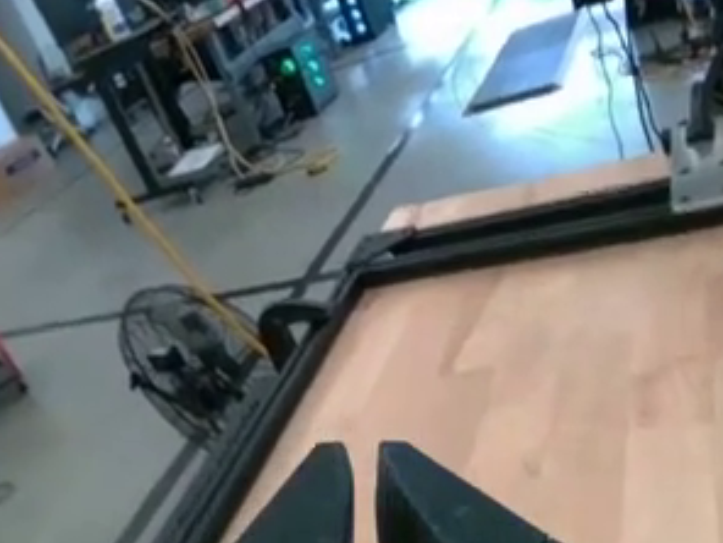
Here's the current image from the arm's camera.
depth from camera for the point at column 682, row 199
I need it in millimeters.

about 665 mm

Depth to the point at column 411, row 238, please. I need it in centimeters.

about 79.9 cm

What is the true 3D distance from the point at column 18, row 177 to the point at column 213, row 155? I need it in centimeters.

about 244.2 cm

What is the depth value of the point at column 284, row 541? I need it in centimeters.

about 7.3 cm

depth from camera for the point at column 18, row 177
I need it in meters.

about 6.134 m

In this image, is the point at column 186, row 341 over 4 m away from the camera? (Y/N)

N

